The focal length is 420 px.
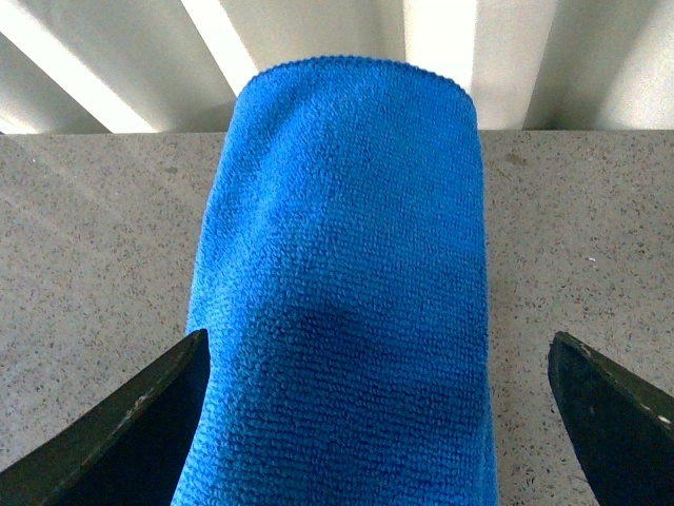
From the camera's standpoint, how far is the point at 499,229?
284 mm

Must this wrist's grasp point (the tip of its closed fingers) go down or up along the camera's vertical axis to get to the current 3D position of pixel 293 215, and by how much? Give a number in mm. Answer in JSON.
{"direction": "up", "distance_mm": 35}

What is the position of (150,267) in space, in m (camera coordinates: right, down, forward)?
(-0.147, 0.006, 0.331)

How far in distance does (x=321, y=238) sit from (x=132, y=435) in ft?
0.253

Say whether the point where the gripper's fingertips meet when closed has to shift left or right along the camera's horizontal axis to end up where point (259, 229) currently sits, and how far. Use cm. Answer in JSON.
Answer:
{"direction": "left", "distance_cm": 3.4}

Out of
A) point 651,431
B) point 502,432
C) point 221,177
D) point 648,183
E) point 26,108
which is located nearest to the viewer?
point 651,431

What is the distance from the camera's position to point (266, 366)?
0.118 m

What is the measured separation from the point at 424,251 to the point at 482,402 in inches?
1.94

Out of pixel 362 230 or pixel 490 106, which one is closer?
pixel 362 230

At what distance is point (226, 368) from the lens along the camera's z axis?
120 mm

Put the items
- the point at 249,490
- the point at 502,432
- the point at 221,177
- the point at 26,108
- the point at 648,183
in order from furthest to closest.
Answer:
the point at 26,108, the point at 648,183, the point at 502,432, the point at 221,177, the point at 249,490

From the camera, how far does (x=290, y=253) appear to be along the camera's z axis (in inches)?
5.10

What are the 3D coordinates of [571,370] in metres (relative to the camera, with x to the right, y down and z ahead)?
(0.052, 0.025, 0.092)

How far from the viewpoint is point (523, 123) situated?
0.319 meters

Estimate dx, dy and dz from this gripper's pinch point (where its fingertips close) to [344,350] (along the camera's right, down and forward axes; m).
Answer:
(-0.006, 0.005, 0.021)

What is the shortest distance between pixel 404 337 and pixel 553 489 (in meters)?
0.161

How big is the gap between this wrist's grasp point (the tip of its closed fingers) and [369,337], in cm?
2.3

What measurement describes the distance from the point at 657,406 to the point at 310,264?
0.088 m

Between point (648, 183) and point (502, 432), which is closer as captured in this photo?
point (502, 432)

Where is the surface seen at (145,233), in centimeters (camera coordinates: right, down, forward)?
(-15.8, -2.1, 34.6)

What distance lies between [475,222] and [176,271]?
246 millimetres

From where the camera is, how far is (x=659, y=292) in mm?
247

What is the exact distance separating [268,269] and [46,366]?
281mm

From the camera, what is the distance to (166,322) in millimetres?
307

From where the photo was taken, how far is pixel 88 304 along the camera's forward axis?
0.329m

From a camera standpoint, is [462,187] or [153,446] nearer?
[153,446]

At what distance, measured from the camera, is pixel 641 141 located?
0.291 meters
